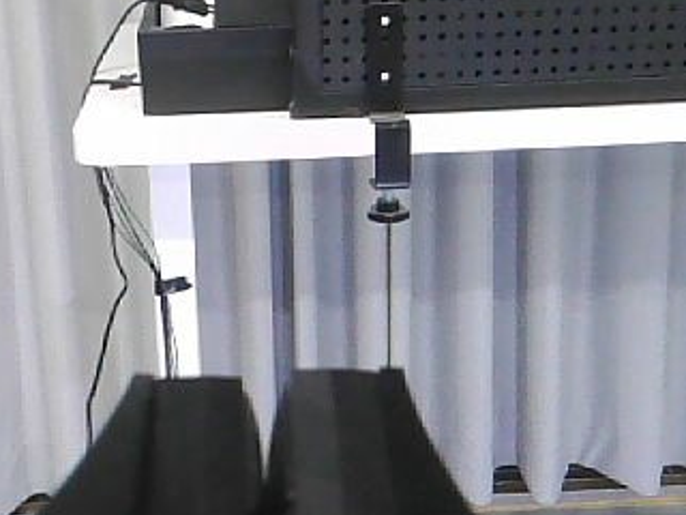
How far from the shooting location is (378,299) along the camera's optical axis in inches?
66.67

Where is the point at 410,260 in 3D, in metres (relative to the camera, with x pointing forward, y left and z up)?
(1.676, -0.106, -0.005)

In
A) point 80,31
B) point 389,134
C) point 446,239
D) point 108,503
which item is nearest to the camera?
point 108,503

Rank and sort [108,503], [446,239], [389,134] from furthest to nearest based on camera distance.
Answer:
[446,239] > [389,134] > [108,503]

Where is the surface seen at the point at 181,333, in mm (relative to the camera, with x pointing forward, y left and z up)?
(1184, 181, -86)

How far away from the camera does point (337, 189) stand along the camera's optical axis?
1.64 m

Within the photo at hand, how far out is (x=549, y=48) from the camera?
2.879 feet

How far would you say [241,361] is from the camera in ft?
5.62

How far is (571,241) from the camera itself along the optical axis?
1.71 m

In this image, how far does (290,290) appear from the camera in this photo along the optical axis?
1690mm

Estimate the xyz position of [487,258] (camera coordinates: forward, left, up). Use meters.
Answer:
(1.699, -0.228, -0.001)

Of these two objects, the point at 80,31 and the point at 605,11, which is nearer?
the point at 605,11

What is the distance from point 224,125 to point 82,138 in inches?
4.64

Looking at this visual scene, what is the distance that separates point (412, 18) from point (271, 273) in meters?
0.85

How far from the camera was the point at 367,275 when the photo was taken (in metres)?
1.68

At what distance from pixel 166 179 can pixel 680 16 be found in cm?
53.4

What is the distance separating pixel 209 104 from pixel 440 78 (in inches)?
7.76

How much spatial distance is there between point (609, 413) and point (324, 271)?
1.848 feet

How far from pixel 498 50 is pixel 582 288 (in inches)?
37.51

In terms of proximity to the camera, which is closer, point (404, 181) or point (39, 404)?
point (404, 181)

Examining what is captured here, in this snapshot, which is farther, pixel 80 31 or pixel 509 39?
pixel 80 31

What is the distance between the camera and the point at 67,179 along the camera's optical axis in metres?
1.59

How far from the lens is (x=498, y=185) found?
1.67 meters
